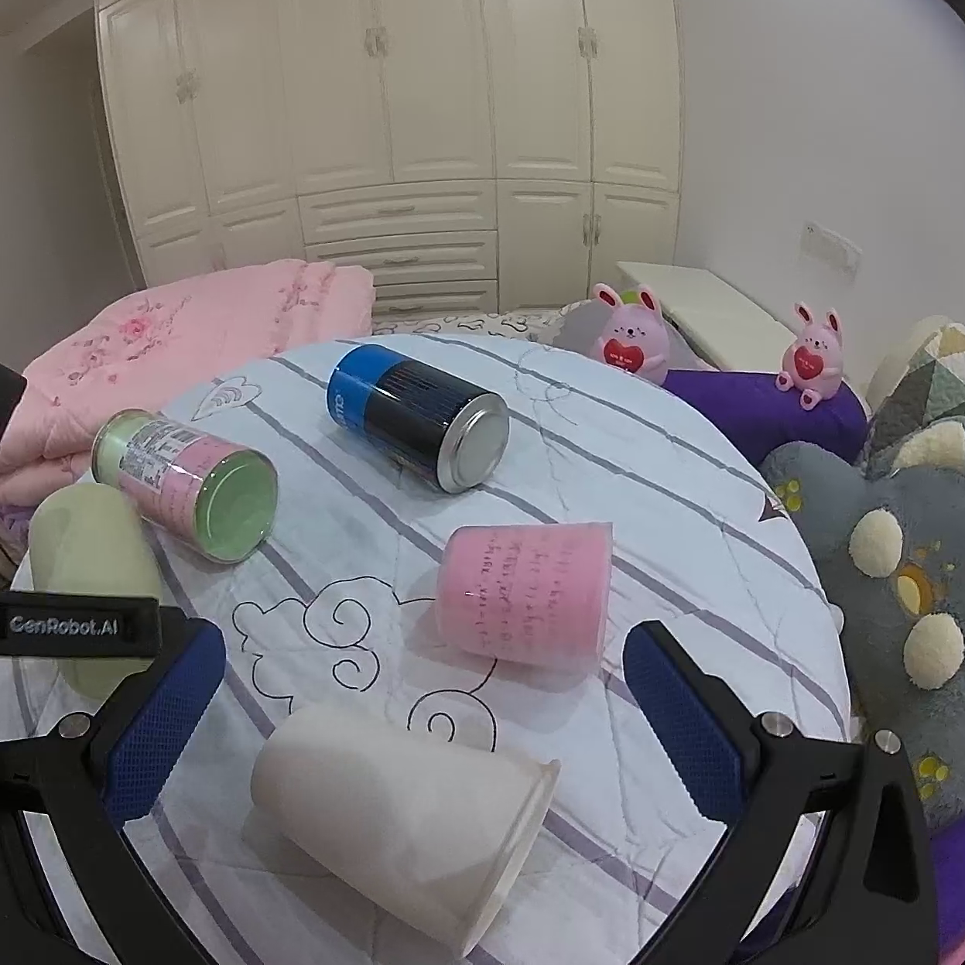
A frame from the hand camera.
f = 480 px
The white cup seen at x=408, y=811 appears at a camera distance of 4.1 in.
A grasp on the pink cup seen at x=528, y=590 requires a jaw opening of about 2.6 in.
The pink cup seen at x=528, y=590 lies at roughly 6.8 in from the camera.
